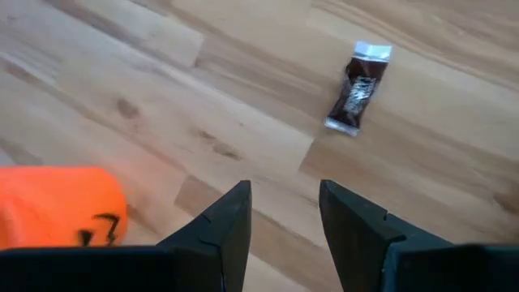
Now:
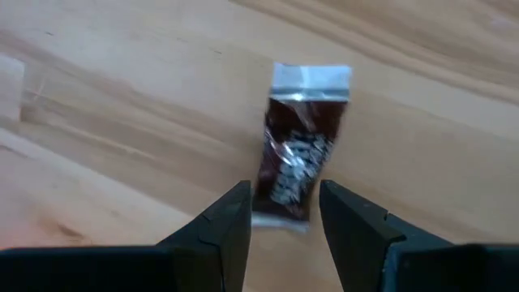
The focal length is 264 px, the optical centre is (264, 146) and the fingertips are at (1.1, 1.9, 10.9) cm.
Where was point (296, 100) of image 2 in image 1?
[364, 60]
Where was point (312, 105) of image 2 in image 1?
[371, 63]
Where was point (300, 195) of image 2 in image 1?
[359, 110]
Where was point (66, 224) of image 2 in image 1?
[207, 130]
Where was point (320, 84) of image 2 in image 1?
[375, 54]
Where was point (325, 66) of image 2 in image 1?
[378, 43]
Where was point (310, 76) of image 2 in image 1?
[372, 49]
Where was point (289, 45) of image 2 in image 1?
[358, 36]
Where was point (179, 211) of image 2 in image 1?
[286, 124]
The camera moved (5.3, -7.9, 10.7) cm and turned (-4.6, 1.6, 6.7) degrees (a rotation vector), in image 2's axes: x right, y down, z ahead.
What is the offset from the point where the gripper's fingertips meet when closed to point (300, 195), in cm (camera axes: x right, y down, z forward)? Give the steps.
Match in image 1: (359, 110)
Lens distortion: small
With the camera's turn undone = (359, 110) rotated by (4.6, -1.6, -6.7) degrees = (346, 78)
Parallax in y = 78 − 195 = -117 px
Pixels from centre = 78 − 146 = -68 px
Depth = (focal length × move down − pixels from centre × move ahead) / parallax = (264 × (-7.9) − (-68) × 10.7) / (-117) = (-2085.6 − (-727.6)) / (-117) = -1358 / (-117) = 11.6 cm
Right of the camera = (x − centre x) × depth / focal length = (300 − 264) × 11.6 / 264 = 1.6 cm
Down from the camera = (y − centre y) × depth / focal length = (195 − 146) × 11.6 / 264 = 2.2 cm
From the fingertips = (right, down, depth) − fingertips = (1.6, 2.2, 11.6) − (1.1, 1.9, 10.9) = (0.5, 0.3, 0.7) cm
Between the fingers? maybe
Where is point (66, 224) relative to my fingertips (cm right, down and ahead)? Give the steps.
Match in image 1: (207, 130)
Lens distortion: small
With the camera's turn undone = (207, 130) rotated by (4.6, -1.6, -6.7) degrees = (196, 116)
Parallax in x = 196 − 66 = 130 px
Pixels from centre = 196 − 264 = -68 px
Depth = (focal length × move right − pixels from centre × move ahead) / parallax = (264 × 5.3 − (-68) × 10.7) / 130 = (1399.2 − (-727.6)) / 130 = 2126.8 / 130 = 16.4 cm
Right of the camera ≈ -12.5 cm
Down from the camera ≈ 4.9 cm
From the fingertips = (right, down, depth) − fingertips = (-12.5, 4.9, 16.4) − (1.1, 1.9, 10.9) = (-13.6, 3.0, 5.5) cm
Between the fingers? no
